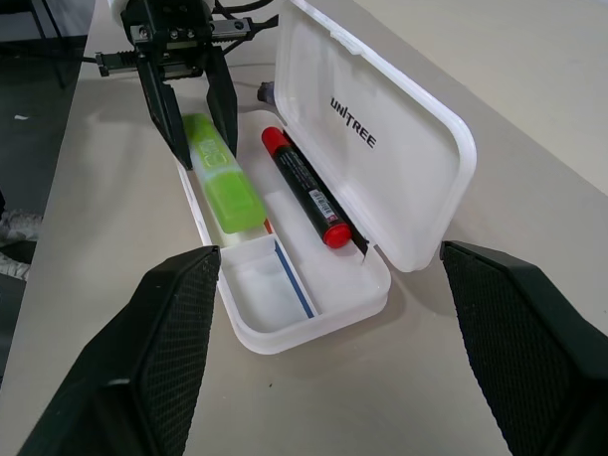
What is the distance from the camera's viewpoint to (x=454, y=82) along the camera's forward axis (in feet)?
1.331

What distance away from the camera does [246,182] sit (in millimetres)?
236

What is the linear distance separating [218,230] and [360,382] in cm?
12.5

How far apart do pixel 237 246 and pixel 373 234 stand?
3.09 inches

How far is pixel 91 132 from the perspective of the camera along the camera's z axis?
32.8 cm

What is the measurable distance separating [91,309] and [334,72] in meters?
0.196

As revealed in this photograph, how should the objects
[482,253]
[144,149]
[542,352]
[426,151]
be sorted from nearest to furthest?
[542,352], [482,253], [426,151], [144,149]

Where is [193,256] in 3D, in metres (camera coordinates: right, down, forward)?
(-0.026, 0.007, 0.091)

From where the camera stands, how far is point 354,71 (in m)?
0.214

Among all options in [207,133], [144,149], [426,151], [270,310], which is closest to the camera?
[426,151]

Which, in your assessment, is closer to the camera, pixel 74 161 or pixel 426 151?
pixel 426 151

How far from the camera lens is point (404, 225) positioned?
7.97 inches

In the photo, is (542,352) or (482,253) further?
(482,253)

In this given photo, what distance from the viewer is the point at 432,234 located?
0.593 feet

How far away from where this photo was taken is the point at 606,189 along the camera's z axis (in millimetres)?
290

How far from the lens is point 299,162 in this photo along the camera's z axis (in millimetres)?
272

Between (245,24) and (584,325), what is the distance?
0.851ft

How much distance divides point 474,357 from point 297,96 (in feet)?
0.819

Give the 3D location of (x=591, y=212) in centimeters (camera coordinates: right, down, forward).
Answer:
(20.2, -1.1, 27.4)

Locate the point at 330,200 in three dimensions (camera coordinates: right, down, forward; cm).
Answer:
(1.7, -1.8, 24.8)

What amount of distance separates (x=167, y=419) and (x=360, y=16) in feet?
1.904

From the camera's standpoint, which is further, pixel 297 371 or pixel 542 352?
pixel 297 371

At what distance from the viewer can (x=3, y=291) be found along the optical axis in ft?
1.222
